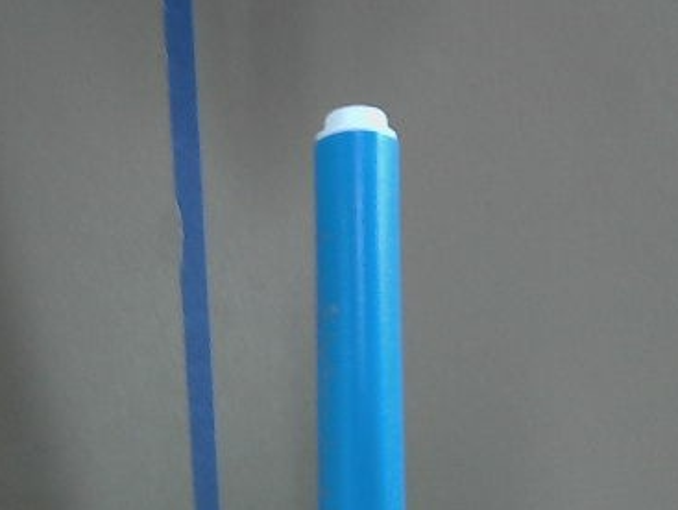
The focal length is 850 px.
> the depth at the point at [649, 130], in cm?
It's 33 cm away.
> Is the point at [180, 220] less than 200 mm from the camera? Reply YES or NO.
NO
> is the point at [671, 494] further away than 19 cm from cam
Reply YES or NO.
YES
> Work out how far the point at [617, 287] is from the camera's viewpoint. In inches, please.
Roughly 14 in.
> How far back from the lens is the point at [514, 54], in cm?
32 cm from the camera.
